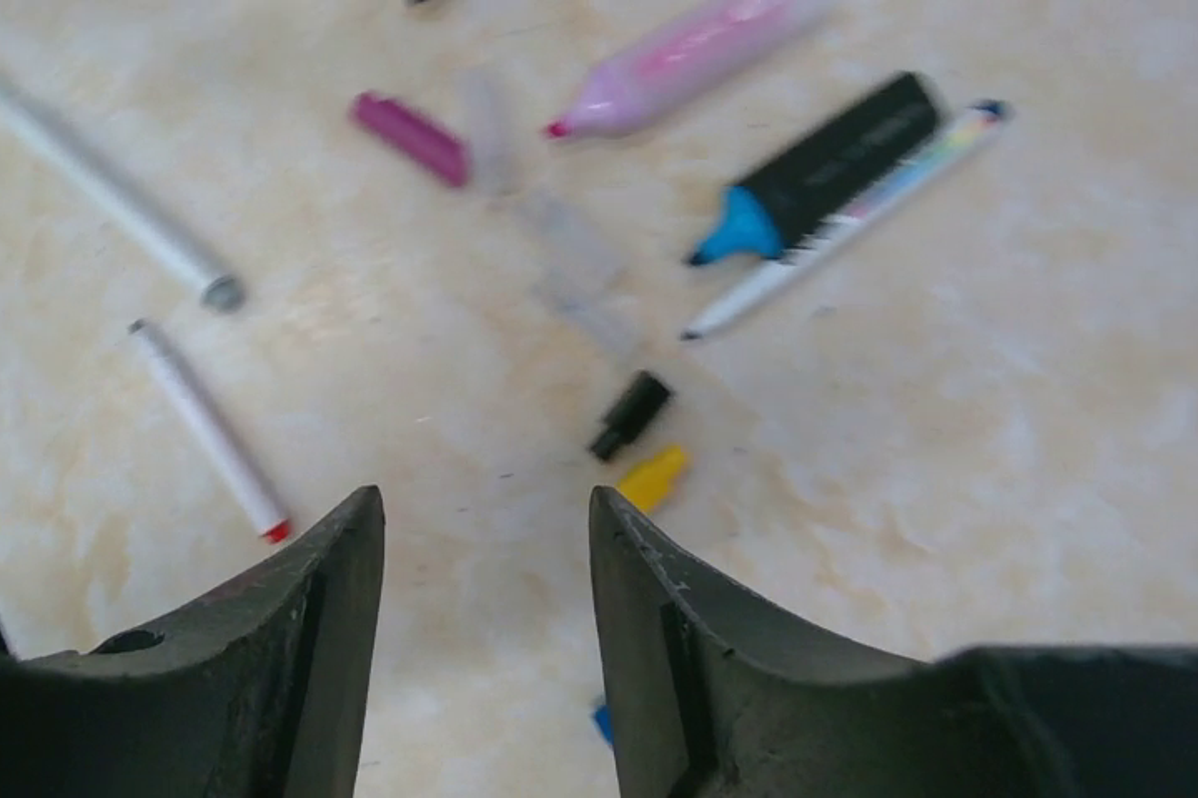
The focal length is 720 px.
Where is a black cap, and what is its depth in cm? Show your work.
Location: (629, 416)
Edge pixels: (597, 459), (658, 380)
Size in the image = sqrt((658 - 597)^2 + (459 - 380)^2) = 100 px
Real size ≈ 3.3 cm
Distance = focal length * real size / size in the image = 720 * 3.3 / 100 = 23.8 cm
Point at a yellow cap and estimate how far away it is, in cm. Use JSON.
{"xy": [651, 479], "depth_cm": 23.9}
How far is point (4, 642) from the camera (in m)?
0.243
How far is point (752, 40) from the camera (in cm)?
23.2
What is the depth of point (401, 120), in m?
0.231
